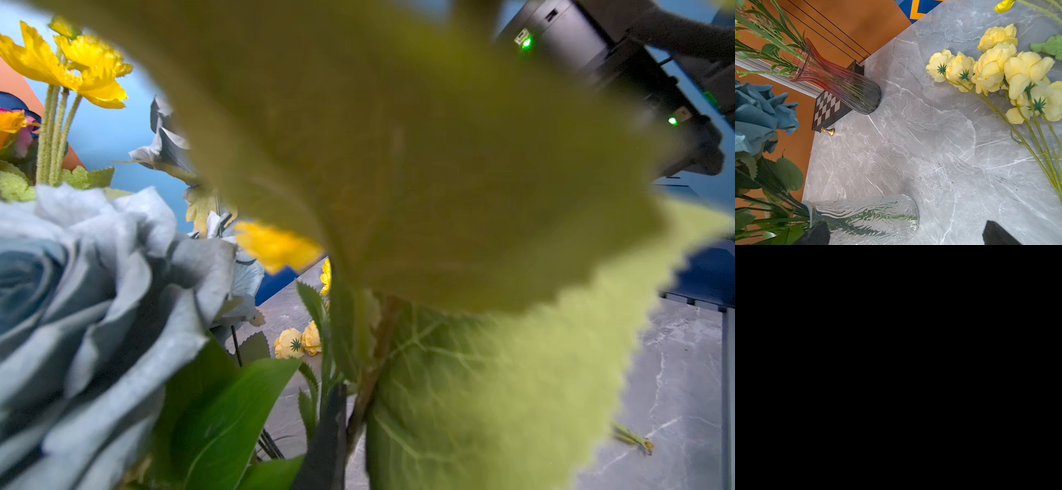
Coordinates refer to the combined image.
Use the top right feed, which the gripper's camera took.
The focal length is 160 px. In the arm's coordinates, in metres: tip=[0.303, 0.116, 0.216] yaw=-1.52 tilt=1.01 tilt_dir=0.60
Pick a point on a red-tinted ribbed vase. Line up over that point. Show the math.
Red-tinted ribbed vase: pixel (840, 80)
Going straight down, the gripper lands at: (992, 212)
Offset right in the picture: about -0.285 m
Offset up in the picture: about 0.286 m
Picture right, in the arm's axes = (cos(yaw), sin(yaw)) = (cos(-1.52), sin(-1.52)) = (0.051, -0.999)
Picture up, in the arm's axes = (-sin(yaw), cos(yaw)) = (0.999, 0.051)
Move = offset right * picture right + offset up * picture up = -0.285 * (0.051, -0.999) + 0.286 * (0.999, 0.051) = (0.271, 0.299) m
New position = tip + move = (0.303, 0.116) + (0.271, 0.299) = (0.574, 0.415) m
Distance to move = sqrt(0.271^2 + 0.299^2) = 0.404 m
Lined up before moving (within 0.02 m)? 0.404 >= 0.02, so no
